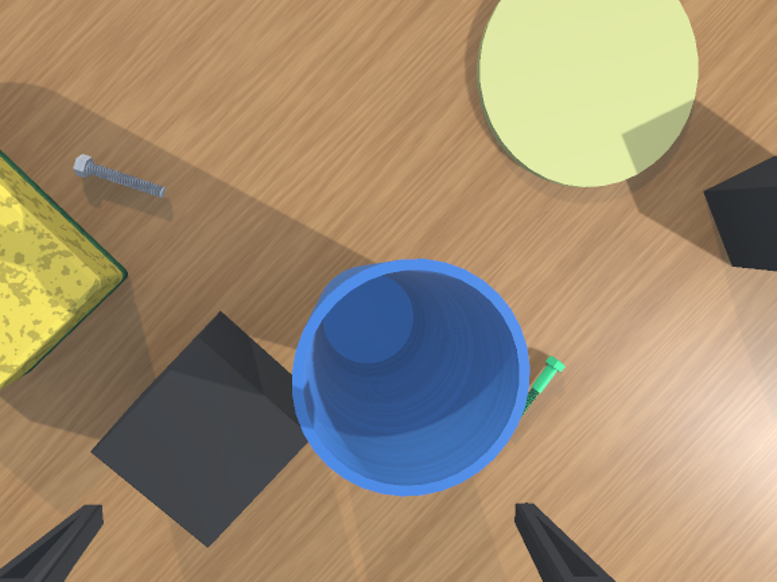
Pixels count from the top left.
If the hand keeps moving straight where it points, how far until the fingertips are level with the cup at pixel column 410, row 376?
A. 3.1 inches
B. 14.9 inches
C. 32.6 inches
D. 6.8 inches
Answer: A
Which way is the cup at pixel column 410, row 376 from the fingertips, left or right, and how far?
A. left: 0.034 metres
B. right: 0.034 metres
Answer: B
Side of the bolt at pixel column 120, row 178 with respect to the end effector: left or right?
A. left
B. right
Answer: A
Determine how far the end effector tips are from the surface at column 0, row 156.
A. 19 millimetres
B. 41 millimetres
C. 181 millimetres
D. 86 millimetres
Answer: C
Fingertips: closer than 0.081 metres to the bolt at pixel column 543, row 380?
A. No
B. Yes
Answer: A
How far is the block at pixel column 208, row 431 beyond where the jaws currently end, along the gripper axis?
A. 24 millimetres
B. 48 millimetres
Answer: B
